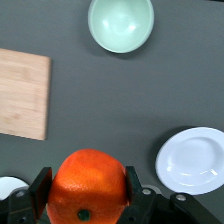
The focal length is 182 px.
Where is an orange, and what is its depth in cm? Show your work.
Location: (87, 184)
Edges: (51, 186), (125, 186)
Span in pixels = 125 - 51 = 74 px
True span ≈ 5.6 cm
Distance from the camera = focal length · true span / span in pixels = 182 · 5.6 / 74 = 13.8 cm
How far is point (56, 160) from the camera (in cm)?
56.7
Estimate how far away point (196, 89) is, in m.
0.473
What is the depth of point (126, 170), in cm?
14.7
